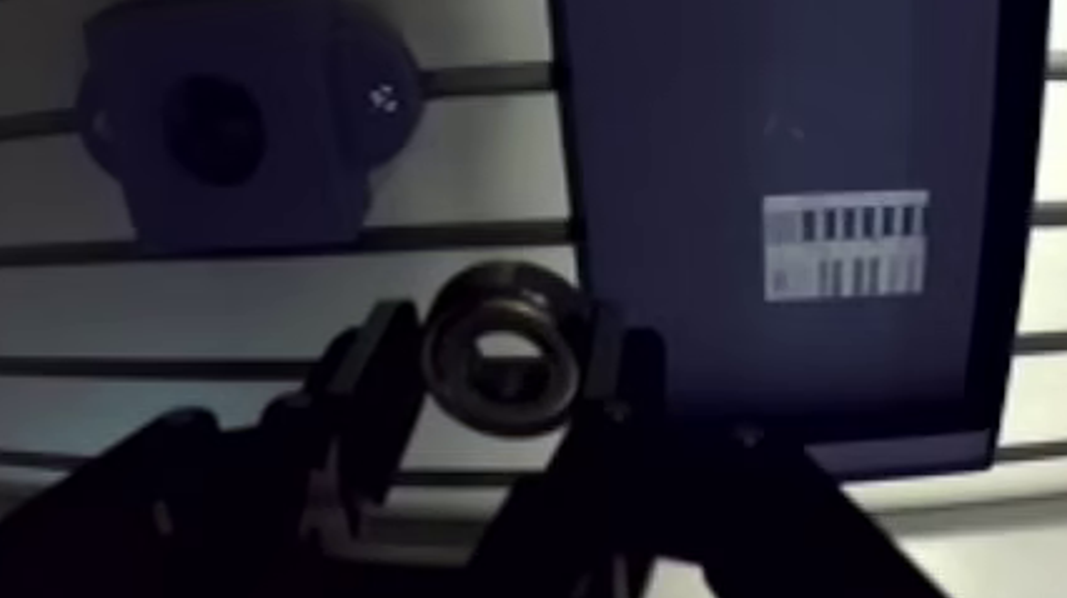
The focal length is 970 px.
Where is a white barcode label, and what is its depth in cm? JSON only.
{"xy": [845, 238], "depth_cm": 28.9}
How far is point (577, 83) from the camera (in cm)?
24.2
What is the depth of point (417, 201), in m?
0.29
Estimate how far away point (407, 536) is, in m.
0.34
